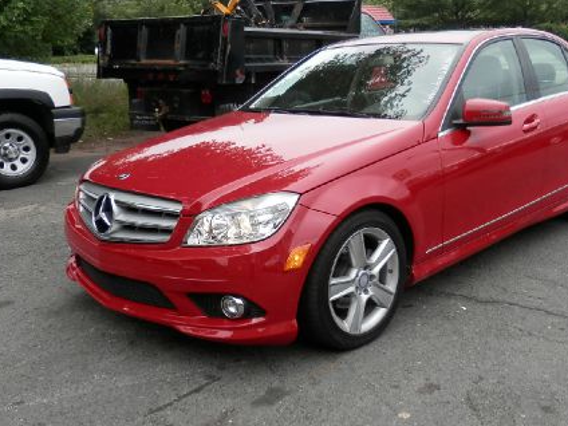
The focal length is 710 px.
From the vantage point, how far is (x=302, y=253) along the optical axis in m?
3.18

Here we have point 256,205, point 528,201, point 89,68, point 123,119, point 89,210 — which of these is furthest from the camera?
point 89,68

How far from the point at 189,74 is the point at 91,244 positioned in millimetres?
4842

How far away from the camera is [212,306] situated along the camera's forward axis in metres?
3.26

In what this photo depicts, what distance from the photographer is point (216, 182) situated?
11.0 feet

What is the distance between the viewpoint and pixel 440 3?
5208 centimetres

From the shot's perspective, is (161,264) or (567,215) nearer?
(161,264)

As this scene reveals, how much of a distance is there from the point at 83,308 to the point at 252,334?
1394 mm

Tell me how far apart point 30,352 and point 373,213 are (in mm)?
1862

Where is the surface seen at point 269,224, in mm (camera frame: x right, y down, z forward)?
(-61, 51, 3167)

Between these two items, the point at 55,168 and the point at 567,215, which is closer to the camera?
the point at 567,215

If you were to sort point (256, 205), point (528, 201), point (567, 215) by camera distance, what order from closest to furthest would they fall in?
1. point (256, 205)
2. point (528, 201)
3. point (567, 215)

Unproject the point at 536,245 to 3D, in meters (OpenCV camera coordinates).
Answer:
(1.83, 0.24, 5.05)

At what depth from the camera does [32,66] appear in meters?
7.57

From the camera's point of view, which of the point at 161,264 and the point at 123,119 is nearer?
the point at 161,264

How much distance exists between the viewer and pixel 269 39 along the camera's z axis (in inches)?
334

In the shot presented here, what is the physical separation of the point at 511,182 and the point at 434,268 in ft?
2.88

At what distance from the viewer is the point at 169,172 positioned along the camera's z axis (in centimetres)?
359

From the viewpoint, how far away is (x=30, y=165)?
24.8ft

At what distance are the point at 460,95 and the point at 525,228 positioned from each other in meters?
1.51

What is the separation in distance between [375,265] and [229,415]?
41.9 inches

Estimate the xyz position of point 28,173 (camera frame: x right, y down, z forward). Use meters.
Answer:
(-2.64, -0.41, 7.54)

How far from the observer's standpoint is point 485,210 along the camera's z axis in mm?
4188
